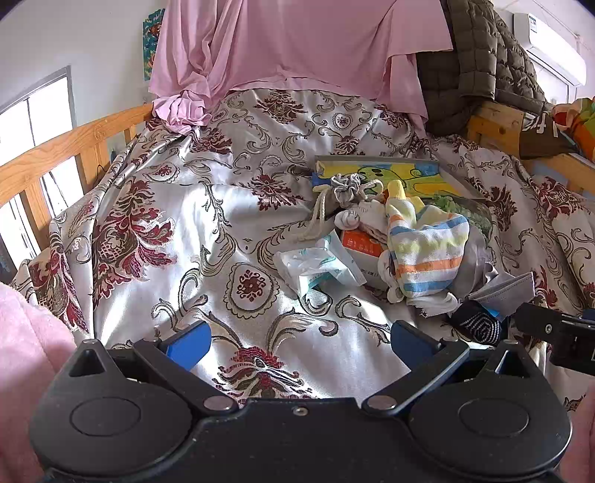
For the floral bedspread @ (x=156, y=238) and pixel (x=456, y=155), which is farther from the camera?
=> pixel (x=456, y=155)
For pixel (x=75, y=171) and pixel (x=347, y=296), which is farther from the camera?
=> pixel (x=75, y=171)
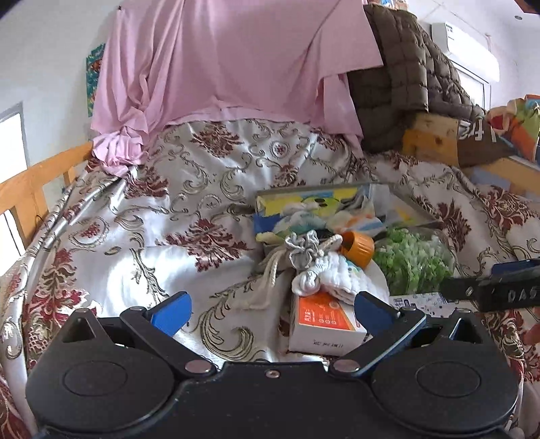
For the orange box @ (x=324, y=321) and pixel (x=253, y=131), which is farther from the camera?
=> pixel (x=253, y=131)
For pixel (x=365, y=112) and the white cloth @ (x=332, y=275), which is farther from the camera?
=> pixel (x=365, y=112)
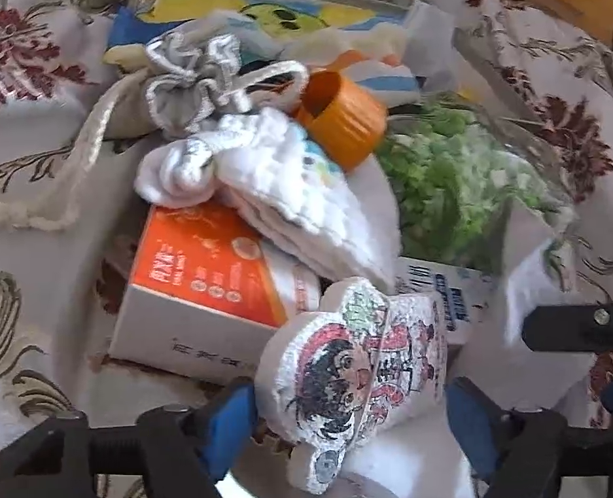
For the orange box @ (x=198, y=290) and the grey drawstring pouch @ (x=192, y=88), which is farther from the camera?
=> the grey drawstring pouch
